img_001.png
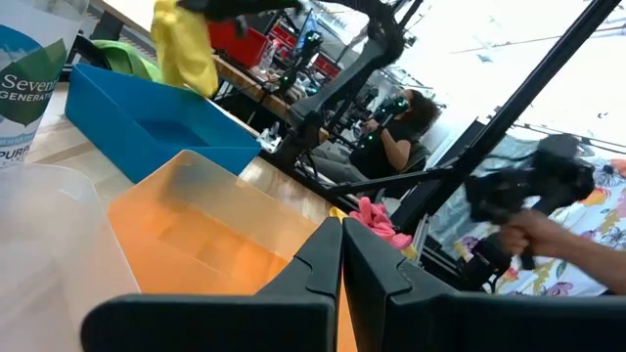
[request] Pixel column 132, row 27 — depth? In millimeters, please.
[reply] 1307 millimetres
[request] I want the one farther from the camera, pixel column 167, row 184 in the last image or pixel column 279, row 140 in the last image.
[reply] Pixel column 279, row 140 in the last image
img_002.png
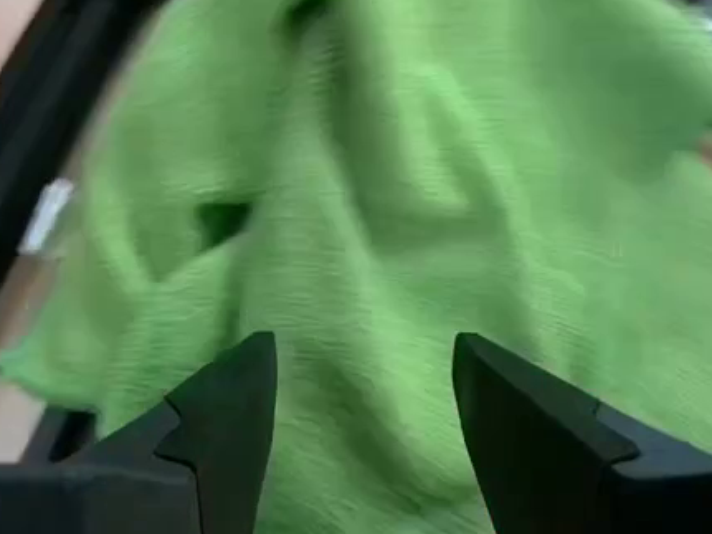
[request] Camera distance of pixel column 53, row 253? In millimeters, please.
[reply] 165 millimetres
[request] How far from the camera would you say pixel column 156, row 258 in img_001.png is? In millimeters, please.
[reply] 315 millimetres
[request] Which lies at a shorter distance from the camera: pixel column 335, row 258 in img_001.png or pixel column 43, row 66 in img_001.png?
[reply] Pixel column 335, row 258 in img_001.png
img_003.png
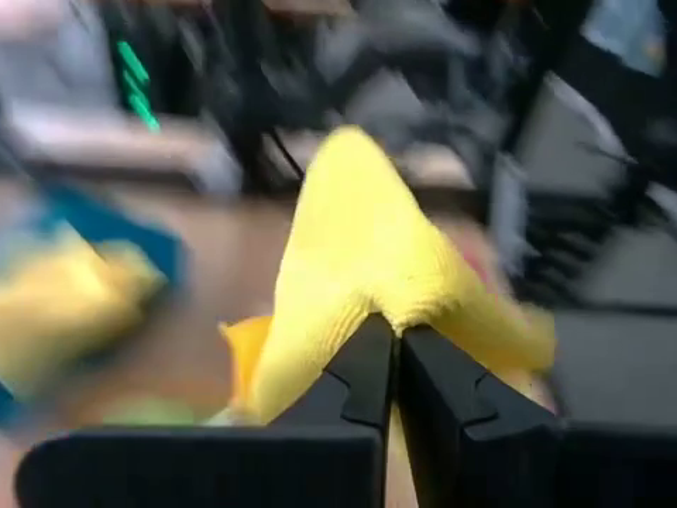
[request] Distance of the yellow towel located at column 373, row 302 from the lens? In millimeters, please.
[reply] 112 millimetres
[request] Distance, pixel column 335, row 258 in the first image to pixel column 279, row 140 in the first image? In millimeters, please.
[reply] 811 millimetres
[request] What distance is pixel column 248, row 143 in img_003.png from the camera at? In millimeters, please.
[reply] 632 millimetres
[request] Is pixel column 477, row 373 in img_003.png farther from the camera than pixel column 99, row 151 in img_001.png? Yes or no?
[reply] No
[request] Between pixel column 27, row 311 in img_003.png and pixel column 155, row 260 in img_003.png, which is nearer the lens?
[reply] Pixel column 27, row 311 in img_003.png
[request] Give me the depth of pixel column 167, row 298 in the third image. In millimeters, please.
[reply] 558 millimetres
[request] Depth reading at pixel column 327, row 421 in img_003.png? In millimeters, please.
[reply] 59 millimetres
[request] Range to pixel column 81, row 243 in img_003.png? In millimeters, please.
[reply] 490 millimetres
